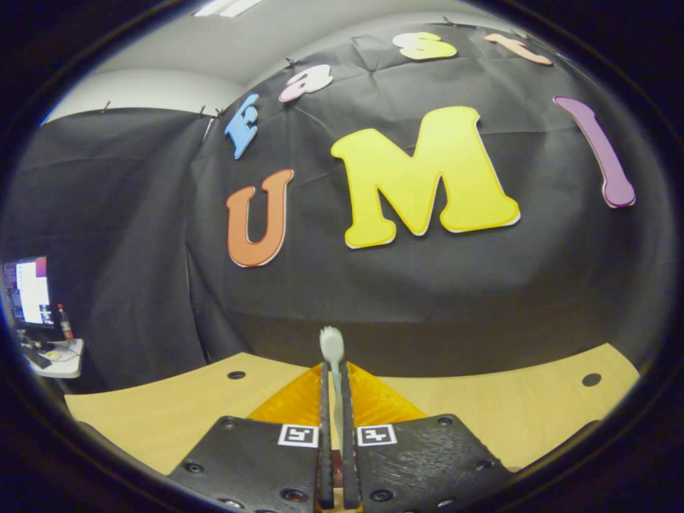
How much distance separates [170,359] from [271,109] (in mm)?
1164

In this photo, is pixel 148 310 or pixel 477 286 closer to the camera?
pixel 477 286

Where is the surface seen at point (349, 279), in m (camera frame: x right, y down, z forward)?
(0.016, 0.057, 0.488)

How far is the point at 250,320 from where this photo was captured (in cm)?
65.4

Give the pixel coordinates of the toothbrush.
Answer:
[331,345]

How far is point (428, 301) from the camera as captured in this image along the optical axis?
1.306 feet

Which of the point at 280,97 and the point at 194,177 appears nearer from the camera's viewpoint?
the point at 280,97

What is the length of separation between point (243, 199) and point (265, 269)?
0.292 metres

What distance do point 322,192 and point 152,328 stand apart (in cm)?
83.0

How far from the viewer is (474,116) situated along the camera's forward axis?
33.6cm

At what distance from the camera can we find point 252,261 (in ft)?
2.158

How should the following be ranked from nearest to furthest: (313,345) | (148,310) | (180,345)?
(313,345), (148,310), (180,345)

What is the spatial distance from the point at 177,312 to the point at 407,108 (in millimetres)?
1106

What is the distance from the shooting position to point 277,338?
1.954 ft

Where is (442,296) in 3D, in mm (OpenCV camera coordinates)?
(187, 83, 385)

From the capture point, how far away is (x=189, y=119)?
769 mm

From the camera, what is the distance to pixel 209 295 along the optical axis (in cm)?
76.4

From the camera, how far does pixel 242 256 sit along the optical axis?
68.4 centimetres
